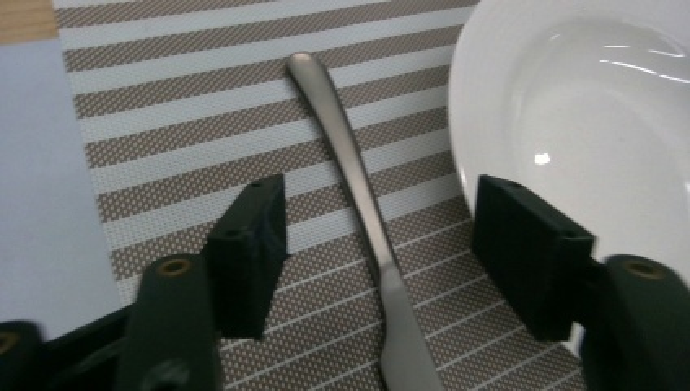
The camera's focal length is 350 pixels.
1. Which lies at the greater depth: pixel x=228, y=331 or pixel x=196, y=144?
pixel x=196, y=144
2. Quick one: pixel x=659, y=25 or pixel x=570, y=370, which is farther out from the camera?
pixel x=659, y=25
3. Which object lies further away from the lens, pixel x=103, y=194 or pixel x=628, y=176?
pixel x=628, y=176
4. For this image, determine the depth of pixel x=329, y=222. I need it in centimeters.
15.0cm
